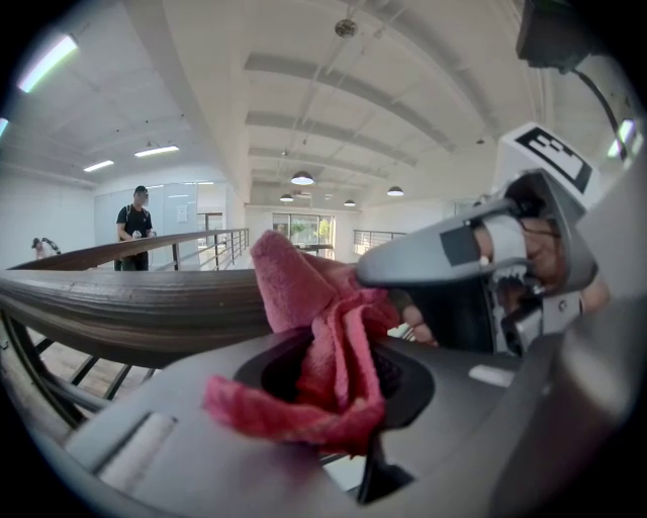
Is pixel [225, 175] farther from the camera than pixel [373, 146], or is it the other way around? pixel [373, 146]
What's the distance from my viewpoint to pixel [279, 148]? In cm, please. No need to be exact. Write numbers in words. three hundred ninety-two centimetres
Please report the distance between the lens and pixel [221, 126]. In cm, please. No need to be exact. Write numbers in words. one hundred thirty-eight centimetres
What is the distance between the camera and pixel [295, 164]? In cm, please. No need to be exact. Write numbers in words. four hundred ninety-four centimetres
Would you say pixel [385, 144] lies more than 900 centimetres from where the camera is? no
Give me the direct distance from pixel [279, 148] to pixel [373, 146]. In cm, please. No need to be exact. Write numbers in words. two hundred seventy-five centimetres
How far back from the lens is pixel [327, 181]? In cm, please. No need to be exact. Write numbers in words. six hundred twenty-five centimetres
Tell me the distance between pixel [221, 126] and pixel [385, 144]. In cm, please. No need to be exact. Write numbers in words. four hundred eighteen centimetres
